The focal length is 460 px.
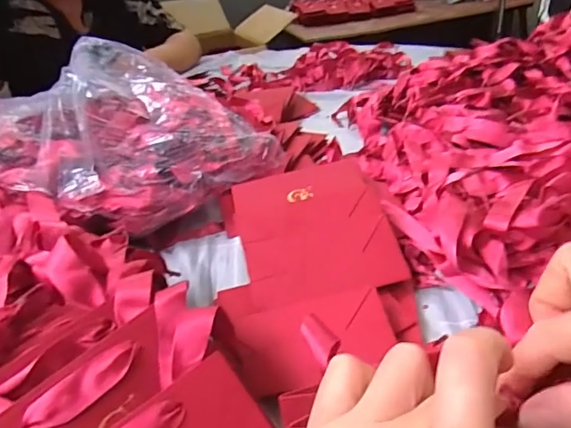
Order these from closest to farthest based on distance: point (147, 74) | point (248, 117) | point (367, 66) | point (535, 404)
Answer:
point (535, 404) → point (147, 74) → point (248, 117) → point (367, 66)

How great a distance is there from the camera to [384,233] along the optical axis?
0.428 meters

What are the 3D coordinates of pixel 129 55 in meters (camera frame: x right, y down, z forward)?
(-0.200, -0.203, 0.625)

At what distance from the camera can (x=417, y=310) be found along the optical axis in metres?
0.408

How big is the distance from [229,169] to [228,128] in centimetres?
6.8

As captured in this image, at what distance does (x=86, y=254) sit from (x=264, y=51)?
1112 millimetres

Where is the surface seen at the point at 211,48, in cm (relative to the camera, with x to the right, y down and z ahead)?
(-29.4, -67.1, 194.5)

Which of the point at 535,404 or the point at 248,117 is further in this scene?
the point at 248,117

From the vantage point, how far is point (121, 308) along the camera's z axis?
11.38 inches

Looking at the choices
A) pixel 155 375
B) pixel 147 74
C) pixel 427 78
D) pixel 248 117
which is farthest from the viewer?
pixel 248 117

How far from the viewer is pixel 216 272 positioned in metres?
0.501

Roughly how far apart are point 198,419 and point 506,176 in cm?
39.5

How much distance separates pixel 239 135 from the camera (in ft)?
2.043

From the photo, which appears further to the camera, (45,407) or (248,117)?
(248,117)

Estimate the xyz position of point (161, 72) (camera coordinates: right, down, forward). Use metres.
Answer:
(-0.159, -0.183, 0.623)

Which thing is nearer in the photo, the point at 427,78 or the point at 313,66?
the point at 427,78

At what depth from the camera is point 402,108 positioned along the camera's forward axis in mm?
679

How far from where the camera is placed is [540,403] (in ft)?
0.546

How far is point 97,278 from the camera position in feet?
1.020

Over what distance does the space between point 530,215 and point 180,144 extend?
0.390 meters

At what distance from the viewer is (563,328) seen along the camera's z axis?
17.1cm

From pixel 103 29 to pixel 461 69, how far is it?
3.272 ft

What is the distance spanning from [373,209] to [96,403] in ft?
0.948
